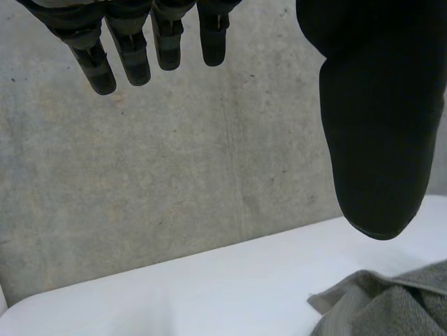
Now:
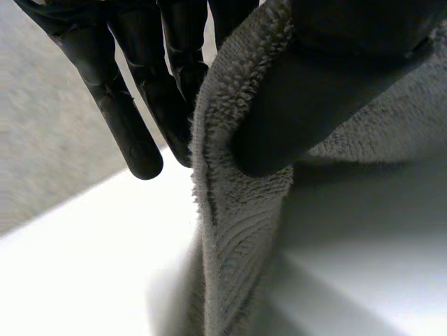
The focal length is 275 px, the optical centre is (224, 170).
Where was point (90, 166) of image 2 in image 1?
[174, 242]
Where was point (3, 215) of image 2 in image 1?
[99, 264]
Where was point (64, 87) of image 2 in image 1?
[178, 177]
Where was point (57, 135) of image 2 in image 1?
[160, 212]
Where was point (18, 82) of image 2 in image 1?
[148, 167]
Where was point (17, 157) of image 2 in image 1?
[126, 222]
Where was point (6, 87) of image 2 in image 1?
[139, 170]
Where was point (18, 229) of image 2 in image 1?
[106, 280]
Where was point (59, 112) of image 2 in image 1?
[168, 195]
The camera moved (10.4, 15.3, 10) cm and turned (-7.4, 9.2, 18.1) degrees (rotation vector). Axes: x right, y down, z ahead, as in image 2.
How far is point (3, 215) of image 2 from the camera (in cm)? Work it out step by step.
Match in image 1: (99, 264)
Lens distortion: small
Corrected for the turn = (99, 264) rotated by (7.4, -9.2, -18.1) degrees = (82, 274)
Disparity in x = 82 − 3 = 79 px
Pixels from centre = 82 − 224 = -142 px
Depth = (focal length × move right − pixels from centre × move ahead) / disparity = (275 × 10.4 − (-142) × 10) / 79 = (2860 − (-1420)) / 79 = 4280 / 79 = 54.2 cm
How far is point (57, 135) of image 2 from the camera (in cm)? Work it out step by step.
Match in image 1: (160, 212)
Lens distortion: small
Corrected for the turn = (160, 212) rotated by (7.4, -9.2, -18.1) degrees = (125, 203)
Disparity in x = 125 − 57 = 68 px
Pixels from centre = 125 − 224 = -99 px
Depth = (focal length × move right − pixels from centre × move ahead) / disparity = (275 × 10.4 − (-99) × 10) / 68 = (2860 − (-990)) / 68 = 3850 / 68 = 56.6 cm
